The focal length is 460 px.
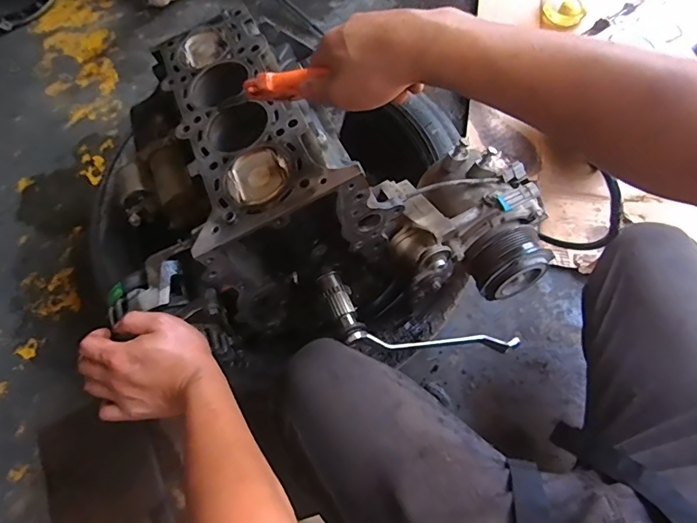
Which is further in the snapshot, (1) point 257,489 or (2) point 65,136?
(2) point 65,136

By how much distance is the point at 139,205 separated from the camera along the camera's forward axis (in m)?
0.698

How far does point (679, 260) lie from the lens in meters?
0.540

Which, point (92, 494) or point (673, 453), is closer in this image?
point (673, 453)

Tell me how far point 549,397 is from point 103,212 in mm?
788

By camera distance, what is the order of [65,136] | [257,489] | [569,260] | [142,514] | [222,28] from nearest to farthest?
1. [257,489]
2. [222,28]
3. [142,514]
4. [569,260]
5. [65,136]

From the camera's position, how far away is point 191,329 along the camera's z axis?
1.639 feet

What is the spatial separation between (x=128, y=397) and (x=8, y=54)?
1033 millimetres

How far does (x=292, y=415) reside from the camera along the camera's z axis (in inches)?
21.27

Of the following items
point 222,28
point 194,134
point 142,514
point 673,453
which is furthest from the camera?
point 142,514

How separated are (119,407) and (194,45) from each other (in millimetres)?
456

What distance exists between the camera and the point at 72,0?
116.6cm

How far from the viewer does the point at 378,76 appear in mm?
342

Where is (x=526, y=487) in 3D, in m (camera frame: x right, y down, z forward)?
(0.181, 0.228, 0.456)

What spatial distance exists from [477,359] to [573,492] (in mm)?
350

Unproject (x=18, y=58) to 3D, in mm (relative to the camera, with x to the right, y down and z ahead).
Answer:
(-744, -462, 1110)

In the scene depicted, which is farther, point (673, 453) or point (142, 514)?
point (142, 514)

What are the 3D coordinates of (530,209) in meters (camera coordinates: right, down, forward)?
(0.236, -0.068, 0.581)

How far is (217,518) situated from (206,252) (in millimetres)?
256

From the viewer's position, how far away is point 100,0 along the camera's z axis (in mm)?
1159

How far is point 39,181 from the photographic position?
37.43 inches

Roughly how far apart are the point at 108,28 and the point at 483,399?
117.2cm

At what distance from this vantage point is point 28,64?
1.101 meters
